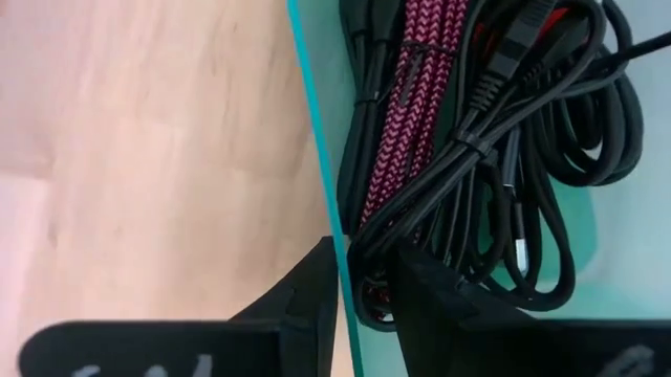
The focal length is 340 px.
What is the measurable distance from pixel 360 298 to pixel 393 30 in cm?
8.7

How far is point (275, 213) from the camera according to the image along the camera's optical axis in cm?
13.6

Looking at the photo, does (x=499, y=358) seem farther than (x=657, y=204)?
No

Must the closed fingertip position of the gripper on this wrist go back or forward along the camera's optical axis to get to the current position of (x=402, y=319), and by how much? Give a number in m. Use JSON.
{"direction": "back", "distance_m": 0.020}

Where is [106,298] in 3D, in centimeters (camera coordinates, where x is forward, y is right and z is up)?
(13.2, -8.9, -4.2)

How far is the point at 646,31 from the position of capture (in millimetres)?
140

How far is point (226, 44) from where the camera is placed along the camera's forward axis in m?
0.136

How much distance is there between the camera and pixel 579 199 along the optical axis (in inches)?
5.40

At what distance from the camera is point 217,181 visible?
13.5 centimetres

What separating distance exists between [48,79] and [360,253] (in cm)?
13.8

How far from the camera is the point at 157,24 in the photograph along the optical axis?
5.28 inches

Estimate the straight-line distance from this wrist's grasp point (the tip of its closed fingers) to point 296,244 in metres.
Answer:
0.038

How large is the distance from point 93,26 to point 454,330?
164mm

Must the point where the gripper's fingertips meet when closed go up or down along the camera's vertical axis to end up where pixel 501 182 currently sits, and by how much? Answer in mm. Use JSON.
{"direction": "up", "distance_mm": 21}

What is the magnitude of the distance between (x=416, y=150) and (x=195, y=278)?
98 mm

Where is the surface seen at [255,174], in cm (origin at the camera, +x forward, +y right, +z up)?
(13.6, -3.2, 0.7)

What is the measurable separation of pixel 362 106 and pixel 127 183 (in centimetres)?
9.6

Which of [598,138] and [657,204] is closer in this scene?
[598,138]

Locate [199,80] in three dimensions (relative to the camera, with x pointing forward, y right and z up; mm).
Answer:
(135, -54, 44)

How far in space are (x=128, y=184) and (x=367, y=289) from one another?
3.98 inches

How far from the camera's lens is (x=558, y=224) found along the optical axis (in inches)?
4.53

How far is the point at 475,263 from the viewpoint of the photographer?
0.109 m

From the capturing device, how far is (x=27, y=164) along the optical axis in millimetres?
130

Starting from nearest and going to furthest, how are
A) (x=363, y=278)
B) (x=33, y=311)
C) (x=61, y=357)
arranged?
(x=61, y=357) → (x=363, y=278) → (x=33, y=311)

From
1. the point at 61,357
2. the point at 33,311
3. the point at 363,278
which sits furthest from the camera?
the point at 33,311

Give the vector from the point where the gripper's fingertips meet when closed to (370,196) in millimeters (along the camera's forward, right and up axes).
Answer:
(0, 1, 17)

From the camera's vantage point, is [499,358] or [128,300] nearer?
[499,358]
